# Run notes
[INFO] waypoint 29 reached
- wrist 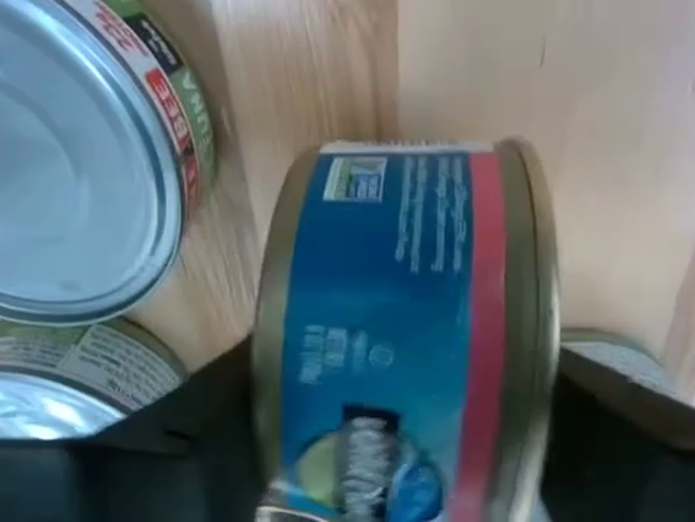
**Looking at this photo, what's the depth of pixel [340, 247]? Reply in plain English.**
It's roughly 71 millimeters from the lens.

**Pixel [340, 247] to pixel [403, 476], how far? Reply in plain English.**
Looks like 35 millimeters.

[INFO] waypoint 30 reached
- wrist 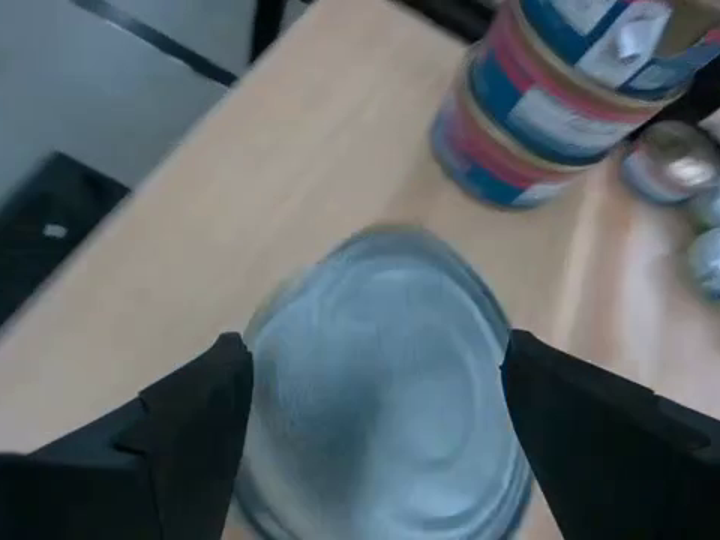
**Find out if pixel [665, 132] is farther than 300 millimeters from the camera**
Yes.

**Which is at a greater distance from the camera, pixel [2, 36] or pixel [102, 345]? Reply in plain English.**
Pixel [2, 36] sits farther back.

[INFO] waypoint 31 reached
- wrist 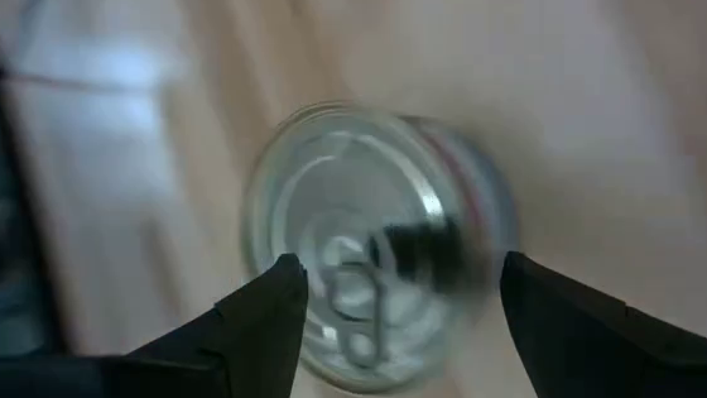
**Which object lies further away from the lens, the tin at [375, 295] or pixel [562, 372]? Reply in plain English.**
It would be the tin at [375, 295].

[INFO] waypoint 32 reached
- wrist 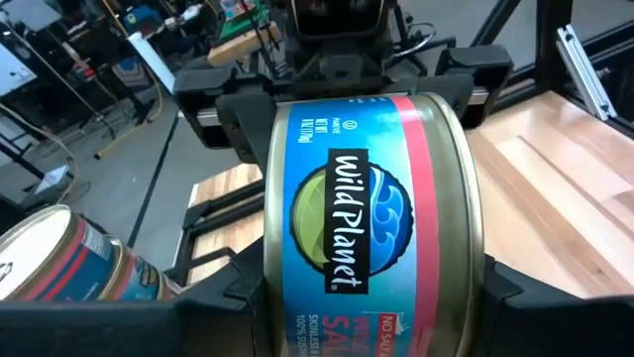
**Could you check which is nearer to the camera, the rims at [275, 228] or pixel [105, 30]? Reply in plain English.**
The rims at [275, 228] sits closer.

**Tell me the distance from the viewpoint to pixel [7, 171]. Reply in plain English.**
The depth is 3547 millimeters.

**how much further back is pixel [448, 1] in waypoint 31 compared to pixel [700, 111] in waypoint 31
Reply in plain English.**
My estimate is 36 millimeters.

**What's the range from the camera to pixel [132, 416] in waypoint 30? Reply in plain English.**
Close to 66 millimeters.

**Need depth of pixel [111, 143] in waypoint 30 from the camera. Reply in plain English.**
About 1280 millimeters from the camera.

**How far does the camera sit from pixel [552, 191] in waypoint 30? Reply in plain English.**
Somewhere near 247 millimeters.

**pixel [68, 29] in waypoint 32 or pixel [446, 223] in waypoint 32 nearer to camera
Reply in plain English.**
Closer: pixel [446, 223] in waypoint 32

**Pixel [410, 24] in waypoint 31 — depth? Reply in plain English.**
Estimated at 140 millimeters.

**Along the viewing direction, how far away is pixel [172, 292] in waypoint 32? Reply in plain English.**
It's about 259 millimeters away.

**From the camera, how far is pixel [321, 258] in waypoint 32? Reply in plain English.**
74 millimeters.

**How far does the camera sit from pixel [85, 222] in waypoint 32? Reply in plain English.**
The camera is 219 millimeters from pixel [85, 222] in waypoint 32.

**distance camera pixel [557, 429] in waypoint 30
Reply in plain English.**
It's 85 millimeters away.

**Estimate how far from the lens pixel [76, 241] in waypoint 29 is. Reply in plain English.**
100 millimeters, roughly.

